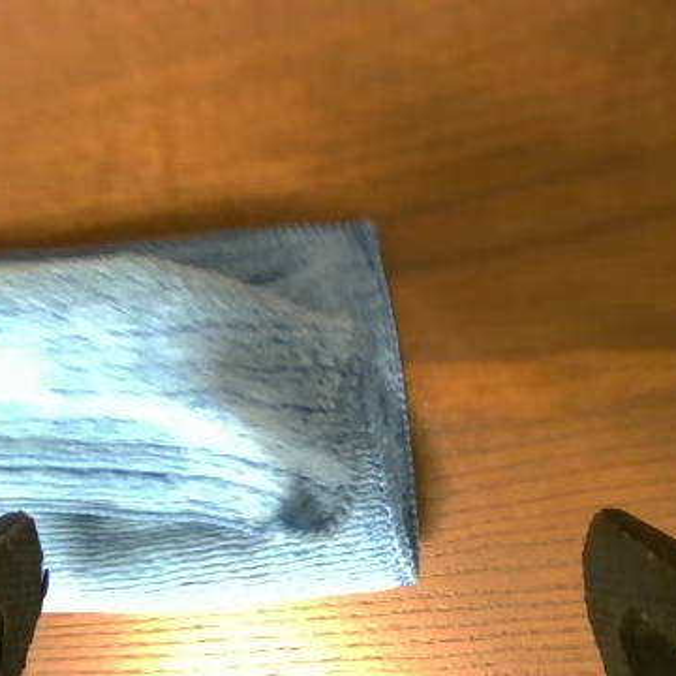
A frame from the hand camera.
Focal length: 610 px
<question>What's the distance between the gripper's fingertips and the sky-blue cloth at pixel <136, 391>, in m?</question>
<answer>0.094 metres</answer>
